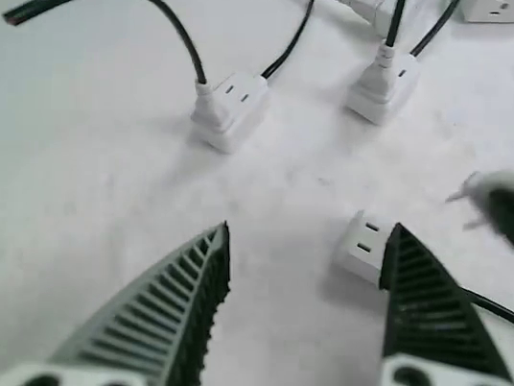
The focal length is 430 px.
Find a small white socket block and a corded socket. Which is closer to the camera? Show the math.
Small white socket block: pixel (365, 246), depth ≈ 20.9 cm
Corded socket: pixel (231, 108), depth ≈ 25.9 cm
Comparison: 20.9 < 25.9
Closer to the camera: small white socket block
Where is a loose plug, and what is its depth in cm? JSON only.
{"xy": [512, 182], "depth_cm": 15.0}
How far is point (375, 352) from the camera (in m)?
0.209
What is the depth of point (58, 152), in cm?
27.3
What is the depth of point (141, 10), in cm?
33.8
